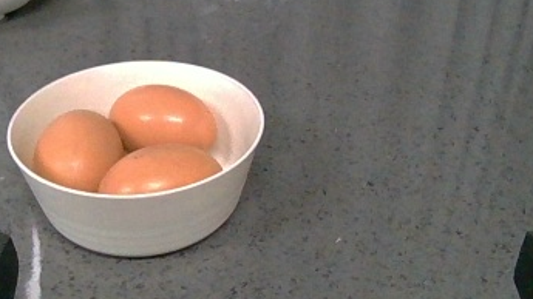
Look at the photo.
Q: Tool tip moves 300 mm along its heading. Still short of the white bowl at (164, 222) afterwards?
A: no
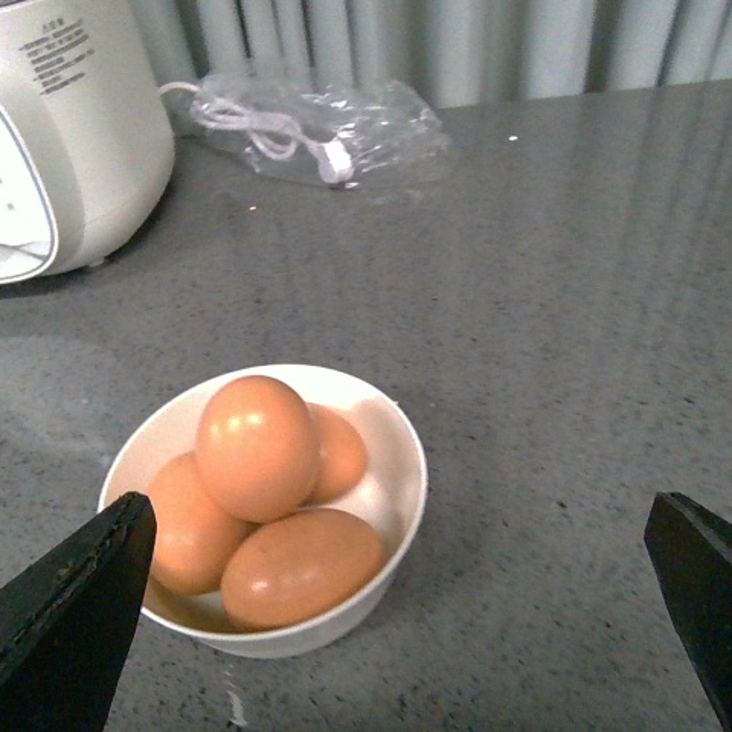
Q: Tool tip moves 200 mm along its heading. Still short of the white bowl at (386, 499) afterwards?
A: no
